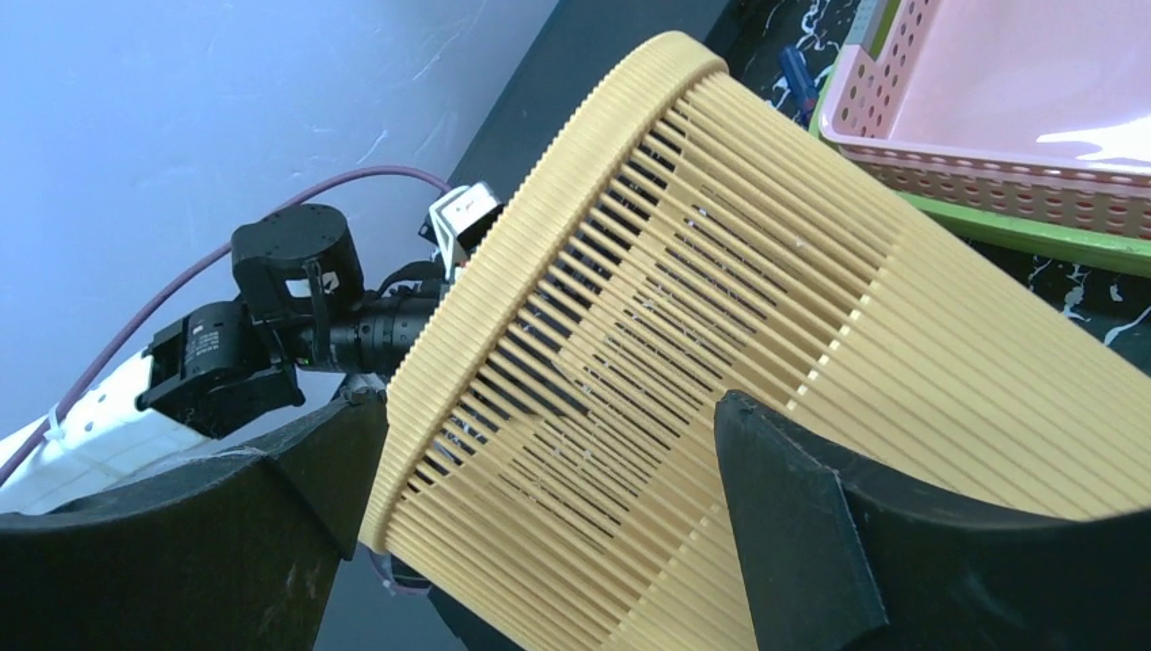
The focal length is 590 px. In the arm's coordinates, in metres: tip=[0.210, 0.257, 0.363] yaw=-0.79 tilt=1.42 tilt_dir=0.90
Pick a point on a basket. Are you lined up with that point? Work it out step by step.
Basket: pixel (701, 265)
Spot straight below the gripper: (565, 410)
Error right in the image ~ 0.039 m
Error up in the image ~ 0.033 m
Image right, in the arm's axes = (cos(yaw), sin(yaw)) = (cos(-0.79), sin(-0.79)) = (0.704, -0.710)
Image up, in the arm's axes = (-sin(yaw), cos(yaw)) = (0.710, 0.704)
Move = error right * image right + error up * image up = 0.039 * (0.704, -0.710) + 0.033 * (0.710, 0.704) = (0.051, -0.004) m
Target = tip + move = (0.210, 0.257) + (0.051, -0.004) = (0.261, 0.253) m
Length of the move = sqrt(0.051**2 + (-0.004)**2) = 0.051 m
Lined up (within 0.02 m)? 0.051 >= 0.02, so no
